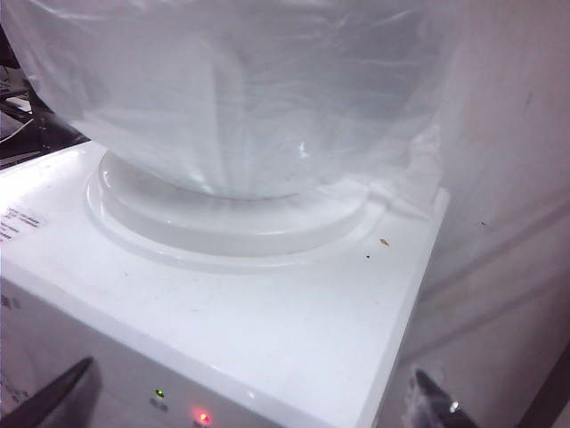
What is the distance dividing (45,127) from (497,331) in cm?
65.9

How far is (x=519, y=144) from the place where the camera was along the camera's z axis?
0.34 meters

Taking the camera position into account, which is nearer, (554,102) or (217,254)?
(217,254)

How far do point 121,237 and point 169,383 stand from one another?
0.326 feet

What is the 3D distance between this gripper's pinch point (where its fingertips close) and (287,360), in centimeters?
8.6

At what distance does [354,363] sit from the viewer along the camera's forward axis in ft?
0.59

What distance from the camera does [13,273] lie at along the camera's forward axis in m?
0.21

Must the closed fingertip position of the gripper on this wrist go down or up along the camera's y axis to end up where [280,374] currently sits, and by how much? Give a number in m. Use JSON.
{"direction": "down", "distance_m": 0.031}

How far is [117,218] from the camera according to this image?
0.836 feet

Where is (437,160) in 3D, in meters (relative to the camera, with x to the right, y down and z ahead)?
(0.095, -0.033, 0.262)

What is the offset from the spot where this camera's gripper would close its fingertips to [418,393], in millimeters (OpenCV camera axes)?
(37, 2, -7)

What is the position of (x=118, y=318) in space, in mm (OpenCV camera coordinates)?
(-80, 50, 190)

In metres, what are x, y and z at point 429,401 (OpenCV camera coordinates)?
(0.029, 0.039, 0.085)

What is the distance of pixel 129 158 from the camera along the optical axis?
22.1 cm

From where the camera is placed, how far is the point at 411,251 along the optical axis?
0.856 ft

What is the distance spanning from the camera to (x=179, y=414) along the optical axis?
0.596 feet

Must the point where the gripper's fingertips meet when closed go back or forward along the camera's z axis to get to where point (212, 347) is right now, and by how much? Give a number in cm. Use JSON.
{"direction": "forward", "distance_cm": 8.4}

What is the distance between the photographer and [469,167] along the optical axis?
1.209 ft

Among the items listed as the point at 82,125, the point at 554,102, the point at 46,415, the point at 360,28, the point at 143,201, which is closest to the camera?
the point at 46,415

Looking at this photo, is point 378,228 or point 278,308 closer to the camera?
point 278,308

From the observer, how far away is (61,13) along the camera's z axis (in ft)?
0.50

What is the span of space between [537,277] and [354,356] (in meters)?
0.28

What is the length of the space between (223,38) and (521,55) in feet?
0.89

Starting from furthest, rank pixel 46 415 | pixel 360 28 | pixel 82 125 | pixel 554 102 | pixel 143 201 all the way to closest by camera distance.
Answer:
pixel 554 102 → pixel 143 201 → pixel 82 125 → pixel 360 28 → pixel 46 415

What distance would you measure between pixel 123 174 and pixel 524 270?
0.36m

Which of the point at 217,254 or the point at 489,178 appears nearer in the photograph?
the point at 217,254

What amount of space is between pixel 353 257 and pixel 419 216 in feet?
0.27
